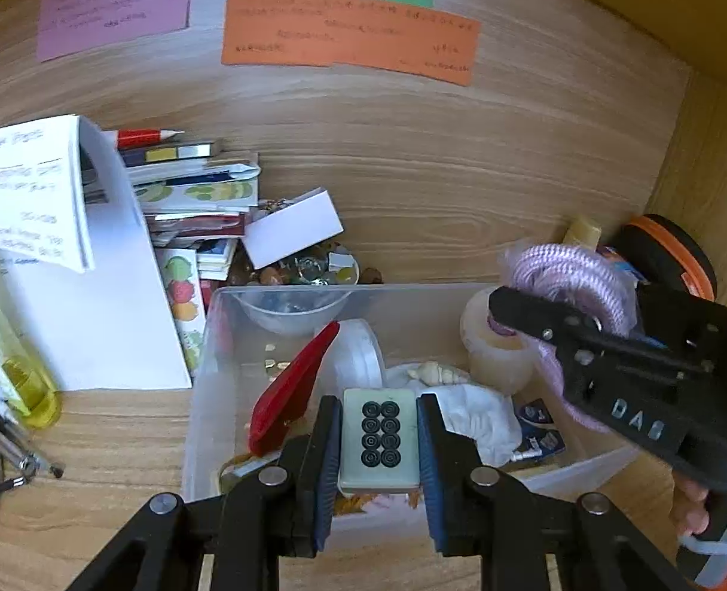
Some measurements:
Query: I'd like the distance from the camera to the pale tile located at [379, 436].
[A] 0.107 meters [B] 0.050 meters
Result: A
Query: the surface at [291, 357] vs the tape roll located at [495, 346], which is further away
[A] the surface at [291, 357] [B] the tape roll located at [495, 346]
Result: A
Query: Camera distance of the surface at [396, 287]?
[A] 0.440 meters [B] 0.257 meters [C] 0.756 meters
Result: B
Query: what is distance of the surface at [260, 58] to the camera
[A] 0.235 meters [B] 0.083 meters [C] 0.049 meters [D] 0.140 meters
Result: A
